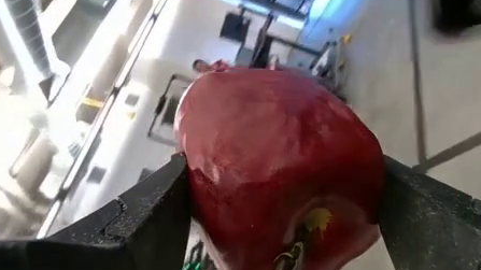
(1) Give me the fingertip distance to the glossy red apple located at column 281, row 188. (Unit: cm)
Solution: 2.7 centimetres
